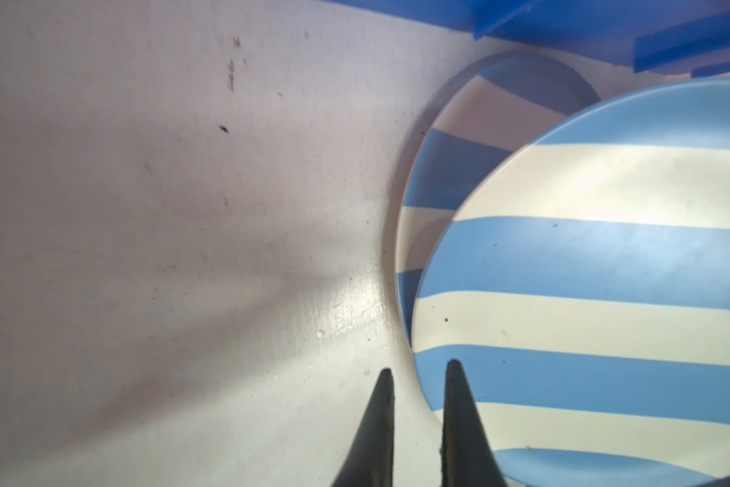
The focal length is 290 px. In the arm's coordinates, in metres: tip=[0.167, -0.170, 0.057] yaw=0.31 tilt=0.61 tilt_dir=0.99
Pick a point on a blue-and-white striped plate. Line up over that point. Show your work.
Blue-and-white striped plate: at (638, 381)
Where the gripper would land: (348, 329)
Error right in the picture ≈ 0.126 m
Error up in the picture ≈ -0.027 m
Picture right, in the arm's axes = (cos(yaw), sin(yaw)) = (cos(0.31), sin(0.31)) = (0.952, 0.305)
Picture up, in the arm's axes = (-sin(yaw), cos(yaw)) = (-0.305, 0.952)
Move = error right × picture right + error up × picture up = 0.126 × (0.952, 0.305) + (-0.027) × (-0.305, 0.952) = (0.128, 0.013) m
Target = tip + move = (0.167, -0.170) + (0.128, 0.013) = (0.295, -0.157) m
Length of the move = √(0.128² + 0.013²) = 0.129 m
Already lined up (within 0.02 m)? 0.129 ≥ 0.02, so no
